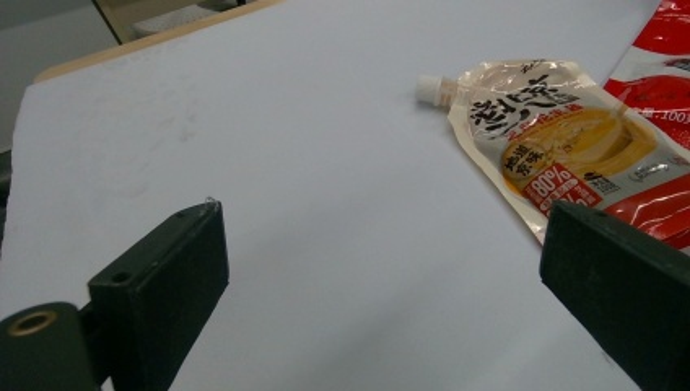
Euclidean distance the orange pouch at (562, 139) to the spot at (87, 35) (mm): 1417
the orange pouch at (562, 139) distance to camera (mm): 188
distance between the red bag at (659, 65) and the spot at (33, 277) (mm): 413
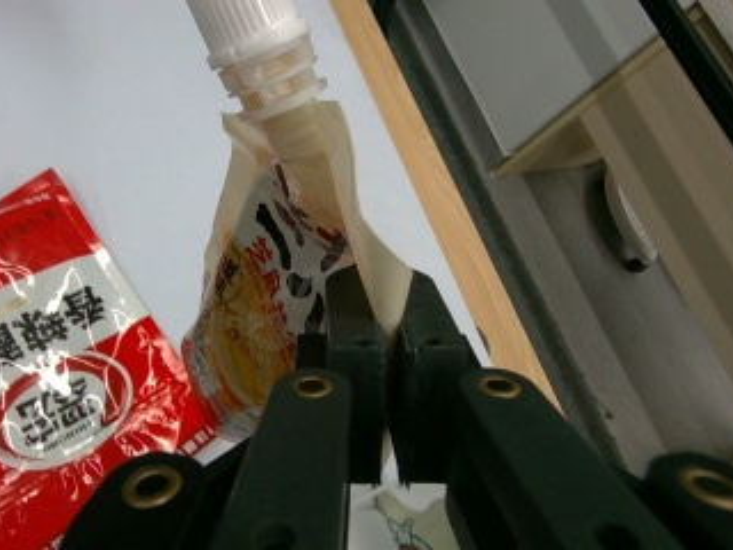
Euclidean distance the spot at (56, 493) to the spot at (663, 397) (mm): 1763
the spot at (347, 42) distance to camera (mm): 583
distance between the spot at (347, 42) and the spot at (603, 409) (mm): 1302
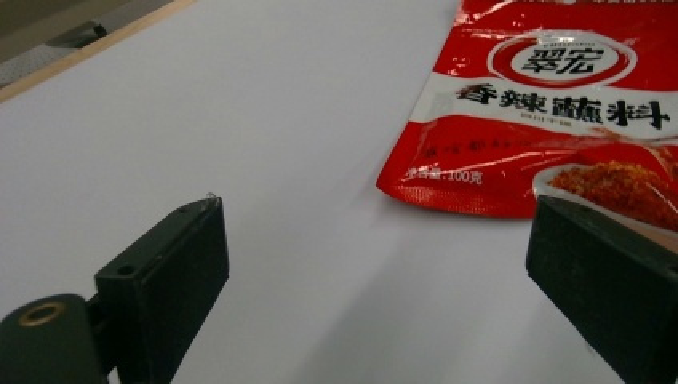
Euclidean distance the pouch at (552, 103) to the spot at (387, 282) (mm): 152
the spot at (387, 282) distance to camera (mm): 162
distance between the spot at (523, 66) and the spot at (520, 367) (mm): 195
